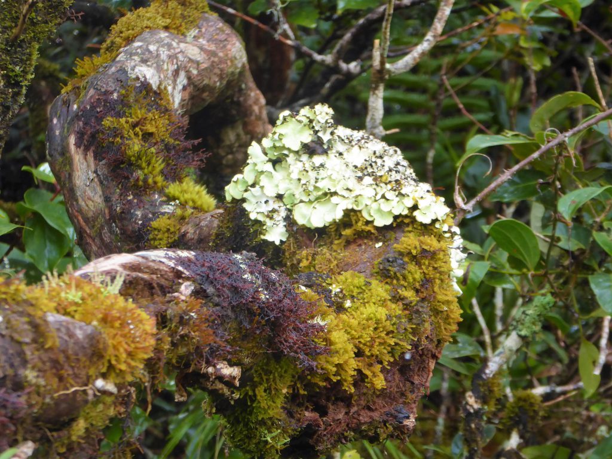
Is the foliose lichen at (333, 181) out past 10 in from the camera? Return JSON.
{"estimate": true}

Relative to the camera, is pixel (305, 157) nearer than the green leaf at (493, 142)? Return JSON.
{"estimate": true}

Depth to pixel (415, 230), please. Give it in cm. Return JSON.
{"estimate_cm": 58.3}

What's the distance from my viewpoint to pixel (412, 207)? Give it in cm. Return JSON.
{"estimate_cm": 58.3}

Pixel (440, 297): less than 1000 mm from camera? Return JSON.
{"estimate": true}

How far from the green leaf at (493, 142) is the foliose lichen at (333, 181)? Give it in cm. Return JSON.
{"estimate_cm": 19.4}

